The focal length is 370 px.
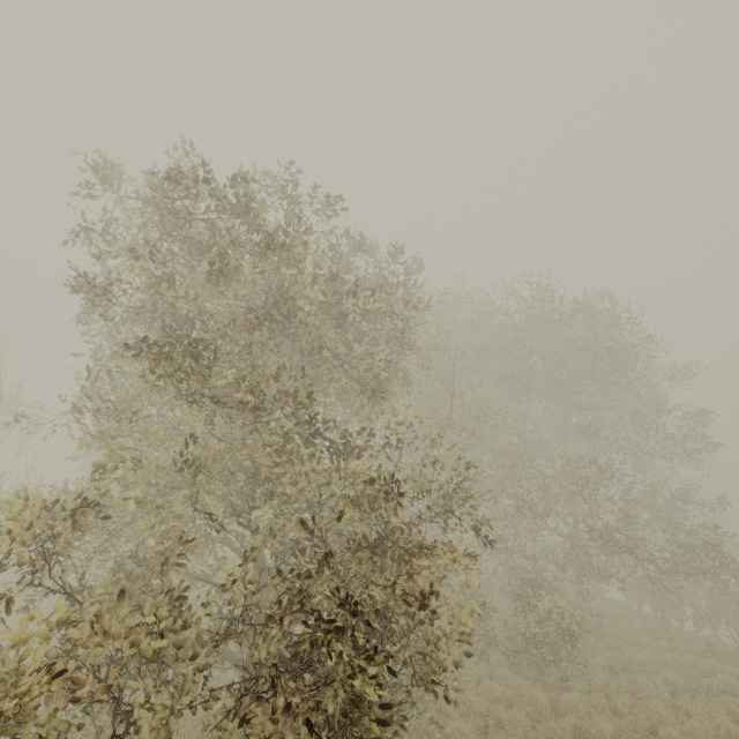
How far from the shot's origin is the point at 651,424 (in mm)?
17453

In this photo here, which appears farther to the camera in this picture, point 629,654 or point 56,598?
point 56,598

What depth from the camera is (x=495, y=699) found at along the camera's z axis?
1055cm

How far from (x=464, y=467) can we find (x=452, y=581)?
371 inches

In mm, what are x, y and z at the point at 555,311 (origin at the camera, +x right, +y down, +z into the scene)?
(8383, -2621, 16609)

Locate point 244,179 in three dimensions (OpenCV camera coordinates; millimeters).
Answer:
(-1567, -2376, 4621)

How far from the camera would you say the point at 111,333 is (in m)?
8.45

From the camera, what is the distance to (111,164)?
6.32 meters

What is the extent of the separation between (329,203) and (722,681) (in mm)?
17495

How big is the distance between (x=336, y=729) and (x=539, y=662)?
12486 mm

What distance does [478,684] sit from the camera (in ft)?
38.1

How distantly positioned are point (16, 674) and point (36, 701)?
0.30 m

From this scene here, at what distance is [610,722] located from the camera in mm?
9508

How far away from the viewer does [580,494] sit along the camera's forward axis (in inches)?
543

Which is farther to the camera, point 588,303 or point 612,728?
point 588,303

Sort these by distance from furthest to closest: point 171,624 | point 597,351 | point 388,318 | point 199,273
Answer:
point 597,351 → point 388,318 → point 199,273 → point 171,624

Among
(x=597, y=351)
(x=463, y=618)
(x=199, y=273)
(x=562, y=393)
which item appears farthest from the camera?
(x=562, y=393)

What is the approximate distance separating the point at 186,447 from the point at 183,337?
1.53 metres

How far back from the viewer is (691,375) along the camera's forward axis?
16719mm

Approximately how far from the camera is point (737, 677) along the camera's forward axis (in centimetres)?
1177

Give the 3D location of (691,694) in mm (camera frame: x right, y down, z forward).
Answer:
(9254, 9354, 10633)

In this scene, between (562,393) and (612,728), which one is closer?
(612,728)

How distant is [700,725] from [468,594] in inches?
244
